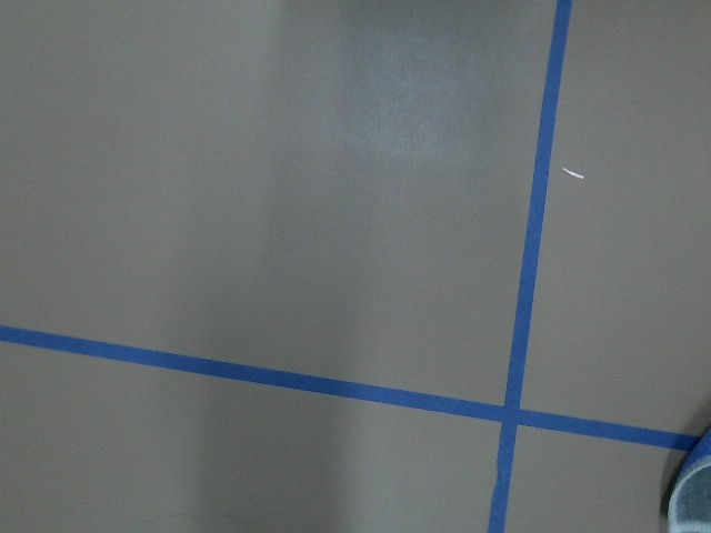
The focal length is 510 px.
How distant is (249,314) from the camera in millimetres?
340

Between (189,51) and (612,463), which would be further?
(189,51)

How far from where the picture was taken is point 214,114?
0.348 metres

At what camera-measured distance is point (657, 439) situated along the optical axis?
32.7 centimetres

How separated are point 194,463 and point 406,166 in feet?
0.788

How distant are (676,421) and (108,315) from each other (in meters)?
0.376

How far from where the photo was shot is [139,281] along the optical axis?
0.344 m

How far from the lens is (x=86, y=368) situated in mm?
342

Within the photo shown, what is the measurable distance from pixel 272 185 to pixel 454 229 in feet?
0.409

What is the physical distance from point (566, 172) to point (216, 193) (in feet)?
0.763

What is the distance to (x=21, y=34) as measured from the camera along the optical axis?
0.356m

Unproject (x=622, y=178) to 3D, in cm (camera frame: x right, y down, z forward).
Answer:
(17.4, -5.7, 33.6)

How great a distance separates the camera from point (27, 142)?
1.155 feet

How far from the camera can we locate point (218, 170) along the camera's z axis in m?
0.346

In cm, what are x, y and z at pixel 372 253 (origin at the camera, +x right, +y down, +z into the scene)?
(1.0, -0.7, 33.9)

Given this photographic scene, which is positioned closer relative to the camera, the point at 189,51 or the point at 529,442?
the point at 529,442

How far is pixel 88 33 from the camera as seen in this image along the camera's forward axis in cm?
35.5

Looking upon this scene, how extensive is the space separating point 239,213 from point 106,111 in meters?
0.117

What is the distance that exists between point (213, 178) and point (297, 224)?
65 mm

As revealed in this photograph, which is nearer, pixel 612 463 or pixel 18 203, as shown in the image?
pixel 612 463

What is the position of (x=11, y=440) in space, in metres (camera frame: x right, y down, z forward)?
(-0.230, 0.117, 0.341)
